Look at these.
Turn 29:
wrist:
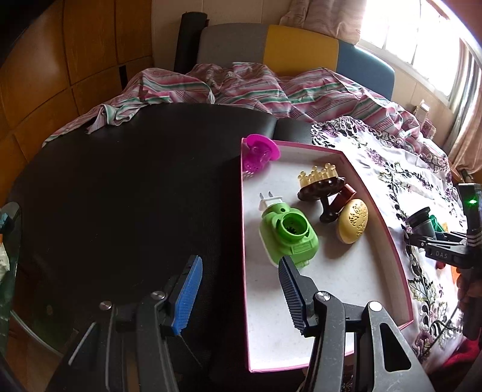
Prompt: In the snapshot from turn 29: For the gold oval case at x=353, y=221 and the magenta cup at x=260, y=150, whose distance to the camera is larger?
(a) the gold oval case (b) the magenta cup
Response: (b)

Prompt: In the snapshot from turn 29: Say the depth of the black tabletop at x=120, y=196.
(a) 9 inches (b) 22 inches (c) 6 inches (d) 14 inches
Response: (a)

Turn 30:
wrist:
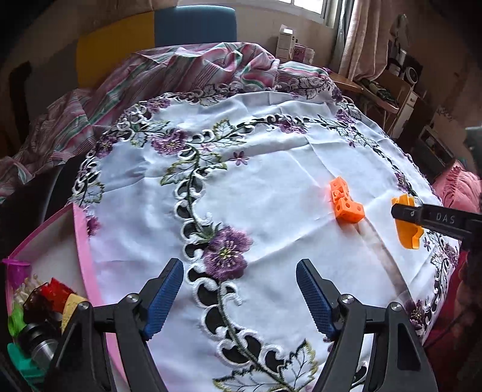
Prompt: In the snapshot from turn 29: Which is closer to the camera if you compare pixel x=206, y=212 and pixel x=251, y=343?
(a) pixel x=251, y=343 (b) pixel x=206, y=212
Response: (a)

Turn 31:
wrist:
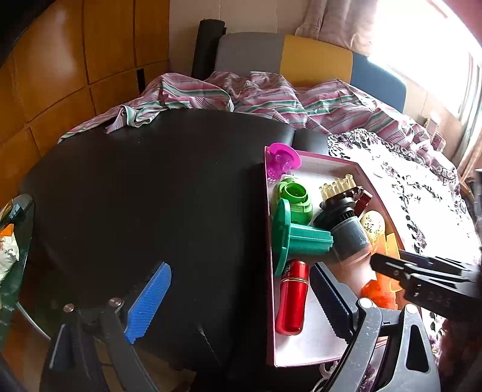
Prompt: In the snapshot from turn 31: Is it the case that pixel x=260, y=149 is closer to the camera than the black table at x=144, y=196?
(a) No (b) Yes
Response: (a)

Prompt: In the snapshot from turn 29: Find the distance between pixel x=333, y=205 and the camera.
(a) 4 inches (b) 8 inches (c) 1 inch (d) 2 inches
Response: (b)

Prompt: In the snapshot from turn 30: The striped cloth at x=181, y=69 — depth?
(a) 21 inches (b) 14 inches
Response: (b)

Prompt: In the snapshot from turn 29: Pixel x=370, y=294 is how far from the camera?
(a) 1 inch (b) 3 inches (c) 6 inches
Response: (c)

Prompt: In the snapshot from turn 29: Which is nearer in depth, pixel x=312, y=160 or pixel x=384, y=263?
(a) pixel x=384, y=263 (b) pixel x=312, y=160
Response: (a)

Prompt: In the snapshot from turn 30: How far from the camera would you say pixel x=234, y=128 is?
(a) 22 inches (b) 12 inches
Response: (b)

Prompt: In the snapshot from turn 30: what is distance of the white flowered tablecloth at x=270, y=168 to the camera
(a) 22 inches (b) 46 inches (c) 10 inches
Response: (c)

